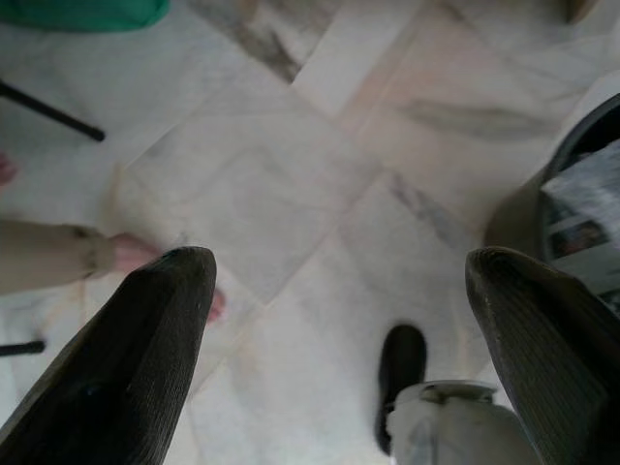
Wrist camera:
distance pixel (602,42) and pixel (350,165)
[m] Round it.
0.46
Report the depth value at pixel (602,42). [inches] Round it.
25
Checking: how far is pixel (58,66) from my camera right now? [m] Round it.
0.84
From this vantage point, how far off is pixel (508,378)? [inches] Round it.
3
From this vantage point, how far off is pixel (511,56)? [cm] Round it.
64
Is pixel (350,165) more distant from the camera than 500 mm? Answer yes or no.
yes
